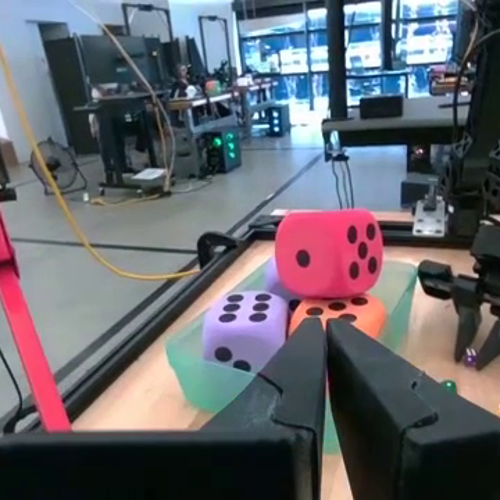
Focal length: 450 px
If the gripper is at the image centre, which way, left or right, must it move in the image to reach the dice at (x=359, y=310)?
Right.
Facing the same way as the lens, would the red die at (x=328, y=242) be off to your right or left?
Right.
